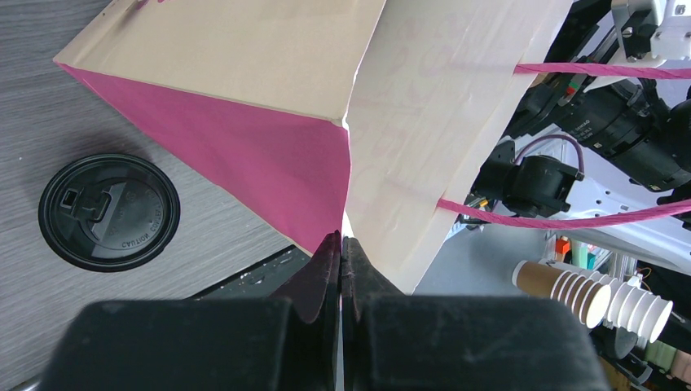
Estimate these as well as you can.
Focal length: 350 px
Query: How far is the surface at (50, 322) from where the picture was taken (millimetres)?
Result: 303
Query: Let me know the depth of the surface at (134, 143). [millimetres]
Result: 307
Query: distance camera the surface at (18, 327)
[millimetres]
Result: 291
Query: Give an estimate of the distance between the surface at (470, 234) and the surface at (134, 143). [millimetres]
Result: 547
